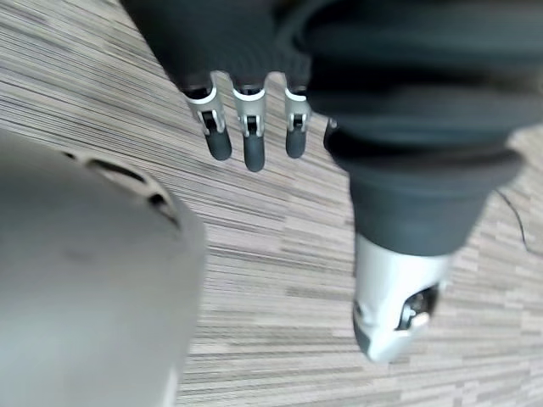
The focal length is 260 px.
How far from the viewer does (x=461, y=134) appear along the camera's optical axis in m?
0.106

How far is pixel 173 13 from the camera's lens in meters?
0.086

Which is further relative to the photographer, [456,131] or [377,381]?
[377,381]

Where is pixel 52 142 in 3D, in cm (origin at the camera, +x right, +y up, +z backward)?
(-40.3, 11.8, -45.1)

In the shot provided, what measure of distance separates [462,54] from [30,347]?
193 millimetres

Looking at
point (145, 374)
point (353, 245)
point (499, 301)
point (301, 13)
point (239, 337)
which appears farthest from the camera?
point (499, 301)

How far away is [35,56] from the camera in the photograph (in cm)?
44.4

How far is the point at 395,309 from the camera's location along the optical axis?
0.183m

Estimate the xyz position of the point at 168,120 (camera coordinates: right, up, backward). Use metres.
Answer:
(-0.238, 0.190, -0.547)

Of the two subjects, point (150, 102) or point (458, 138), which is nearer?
point (458, 138)

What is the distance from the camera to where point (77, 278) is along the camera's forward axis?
114 millimetres

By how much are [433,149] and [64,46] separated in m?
0.643

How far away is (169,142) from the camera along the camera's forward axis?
0.545 metres

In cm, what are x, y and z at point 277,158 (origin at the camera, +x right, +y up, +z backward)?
(-0.5, 13.5, -67.4)

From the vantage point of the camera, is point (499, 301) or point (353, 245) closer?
point (353, 245)

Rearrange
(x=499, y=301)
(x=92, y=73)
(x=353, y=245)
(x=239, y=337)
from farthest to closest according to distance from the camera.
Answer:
(x=499, y=301)
(x=353, y=245)
(x=239, y=337)
(x=92, y=73)

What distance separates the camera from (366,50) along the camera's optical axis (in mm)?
96

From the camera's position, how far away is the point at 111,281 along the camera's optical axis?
0.406ft

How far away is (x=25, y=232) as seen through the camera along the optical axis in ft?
0.352

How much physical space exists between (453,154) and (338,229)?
663 millimetres

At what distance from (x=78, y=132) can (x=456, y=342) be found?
137.9 cm

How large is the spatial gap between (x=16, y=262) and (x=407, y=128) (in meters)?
0.168

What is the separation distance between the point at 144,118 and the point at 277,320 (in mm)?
559
